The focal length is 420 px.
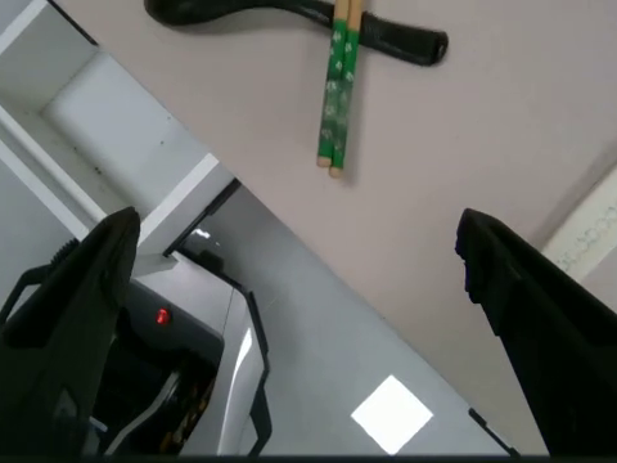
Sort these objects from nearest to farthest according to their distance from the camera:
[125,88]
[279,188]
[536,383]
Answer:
[536,383], [279,188], [125,88]

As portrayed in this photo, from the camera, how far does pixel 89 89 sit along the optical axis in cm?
61.7

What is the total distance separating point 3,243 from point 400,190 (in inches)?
44.50

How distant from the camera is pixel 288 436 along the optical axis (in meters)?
0.967

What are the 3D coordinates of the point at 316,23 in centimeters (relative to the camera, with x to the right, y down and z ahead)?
(0.4, -10.9, 22.3)

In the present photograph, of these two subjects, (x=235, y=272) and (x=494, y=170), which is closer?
(x=494, y=170)

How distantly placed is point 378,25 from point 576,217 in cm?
14.2

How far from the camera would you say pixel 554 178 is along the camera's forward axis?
0.230m

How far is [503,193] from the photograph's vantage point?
228 mm

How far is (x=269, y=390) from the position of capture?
37.97 inches

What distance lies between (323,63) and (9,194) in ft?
3.570

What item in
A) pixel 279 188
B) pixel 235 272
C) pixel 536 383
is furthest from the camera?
pixel 235 272

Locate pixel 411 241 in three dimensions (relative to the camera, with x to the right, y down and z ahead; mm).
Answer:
(53, 5, 224)

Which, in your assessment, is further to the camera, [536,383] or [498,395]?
[498,395]

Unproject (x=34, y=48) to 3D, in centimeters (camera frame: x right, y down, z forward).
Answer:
(-35.4, -23.7, 51.4)

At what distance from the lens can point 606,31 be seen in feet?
0.767

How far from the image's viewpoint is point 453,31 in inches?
9.04

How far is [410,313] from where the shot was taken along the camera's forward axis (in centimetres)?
22.2

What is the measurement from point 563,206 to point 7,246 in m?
1.182

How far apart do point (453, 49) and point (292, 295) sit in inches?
30.61

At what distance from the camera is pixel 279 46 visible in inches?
8.80

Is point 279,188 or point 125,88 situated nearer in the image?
point 279,188

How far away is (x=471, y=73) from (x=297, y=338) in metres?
0.810
